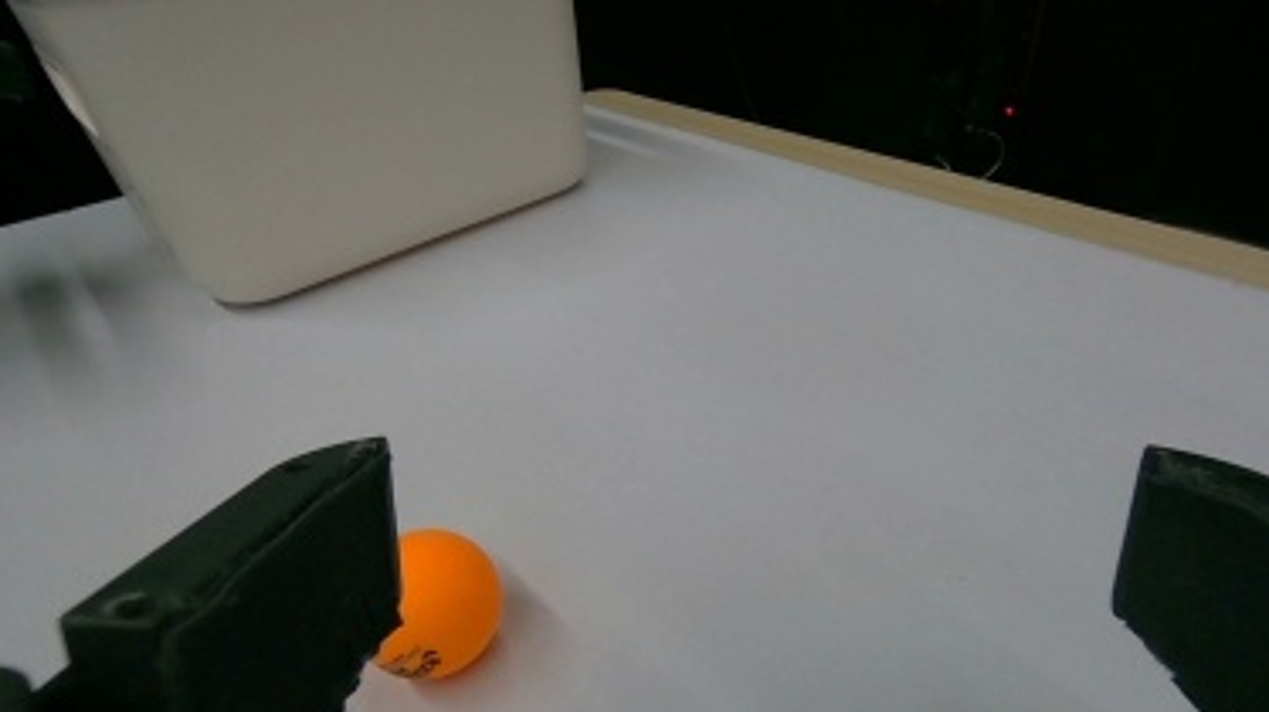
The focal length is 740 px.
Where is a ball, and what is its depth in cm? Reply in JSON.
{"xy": [442, 601], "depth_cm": 18.9}
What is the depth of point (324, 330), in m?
0.361
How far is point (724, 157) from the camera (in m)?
0.507
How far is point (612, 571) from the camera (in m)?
0.231
